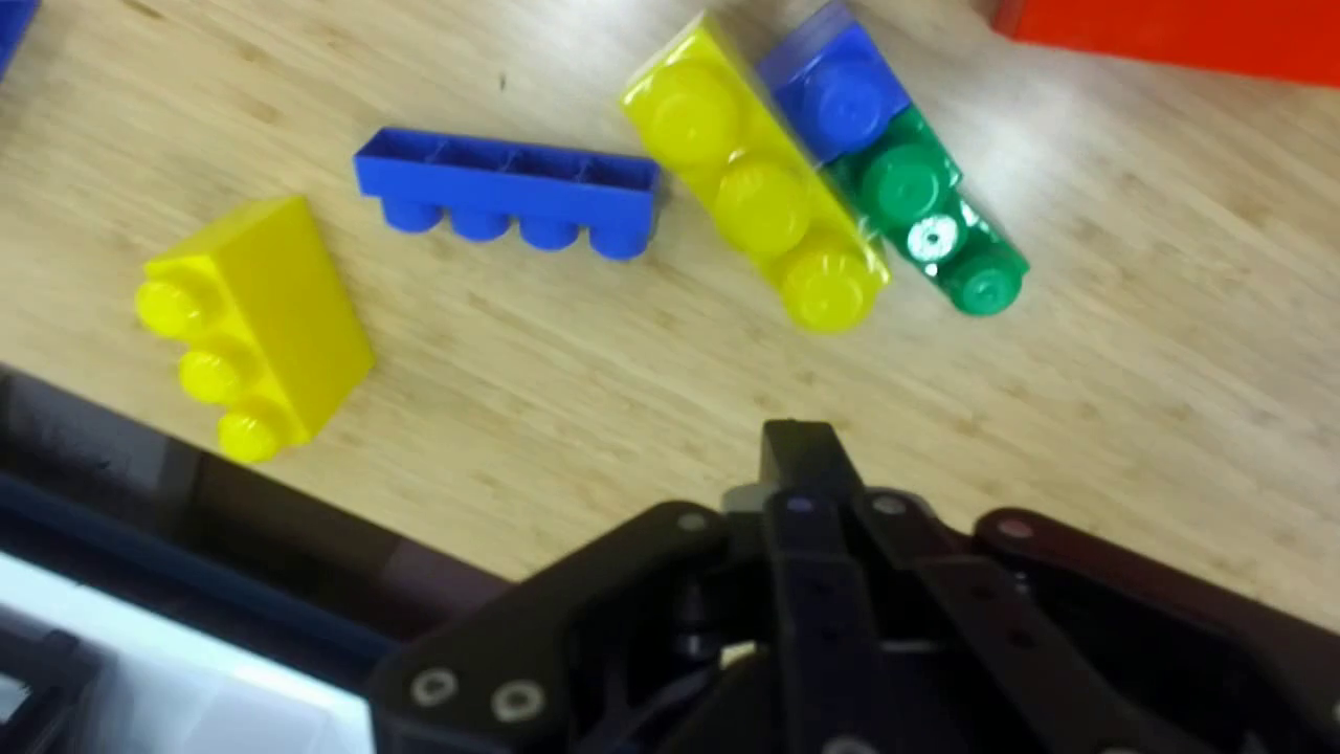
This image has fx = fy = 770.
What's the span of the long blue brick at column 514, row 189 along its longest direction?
Around 5.1 inches
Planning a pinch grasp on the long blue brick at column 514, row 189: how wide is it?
Around 1.7 inches
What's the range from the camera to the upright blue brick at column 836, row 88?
Around 8.7 inches
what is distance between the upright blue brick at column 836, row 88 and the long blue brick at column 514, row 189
Around 6.4 inches
